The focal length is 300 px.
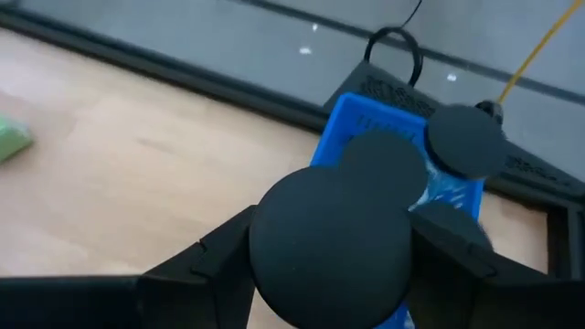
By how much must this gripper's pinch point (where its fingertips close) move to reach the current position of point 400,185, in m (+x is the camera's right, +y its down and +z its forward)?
(0.037, -0.010, 0.023)

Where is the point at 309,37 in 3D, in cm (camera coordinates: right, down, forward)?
(5.7, -46.1, 106.6)

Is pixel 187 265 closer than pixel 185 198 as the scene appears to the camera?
Yes

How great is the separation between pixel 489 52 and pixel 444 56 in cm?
21.1

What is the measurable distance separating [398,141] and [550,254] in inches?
8.05

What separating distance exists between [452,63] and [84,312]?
138.2 cm

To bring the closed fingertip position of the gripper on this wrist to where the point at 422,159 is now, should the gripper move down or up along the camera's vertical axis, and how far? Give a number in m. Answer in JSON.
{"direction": "up", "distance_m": 0.021}

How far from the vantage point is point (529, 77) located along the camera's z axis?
3.851 ft

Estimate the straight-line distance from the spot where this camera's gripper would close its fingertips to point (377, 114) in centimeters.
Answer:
13.5

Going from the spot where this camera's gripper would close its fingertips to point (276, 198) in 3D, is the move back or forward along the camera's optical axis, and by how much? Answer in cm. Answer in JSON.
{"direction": "back", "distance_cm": 2.6}

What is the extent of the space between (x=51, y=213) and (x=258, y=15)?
1.036m

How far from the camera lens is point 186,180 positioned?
0.817 feet

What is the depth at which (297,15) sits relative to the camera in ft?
3.636

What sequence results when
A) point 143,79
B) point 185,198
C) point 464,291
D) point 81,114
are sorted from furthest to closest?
point 143,79
point 81,114
point 185,198
point 464,291

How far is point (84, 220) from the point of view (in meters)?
0.230

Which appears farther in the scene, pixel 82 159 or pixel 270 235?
pixel 82 159

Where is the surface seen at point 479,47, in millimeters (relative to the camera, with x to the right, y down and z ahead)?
(779, -494, 1233)

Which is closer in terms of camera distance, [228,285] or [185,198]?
[228,285]

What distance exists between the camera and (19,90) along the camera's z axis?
271mm

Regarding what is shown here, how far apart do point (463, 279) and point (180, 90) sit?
283 mm

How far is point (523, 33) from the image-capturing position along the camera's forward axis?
1.290 m

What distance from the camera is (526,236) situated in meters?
0.247

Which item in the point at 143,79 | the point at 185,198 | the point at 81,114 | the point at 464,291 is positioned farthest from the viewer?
the point at 143,79

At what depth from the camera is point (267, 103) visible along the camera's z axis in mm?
270

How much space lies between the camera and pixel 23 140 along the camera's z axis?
24.6 cm

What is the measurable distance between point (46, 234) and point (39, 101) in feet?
0.417

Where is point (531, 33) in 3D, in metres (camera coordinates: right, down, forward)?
(1.049, -0.584, 1.297)
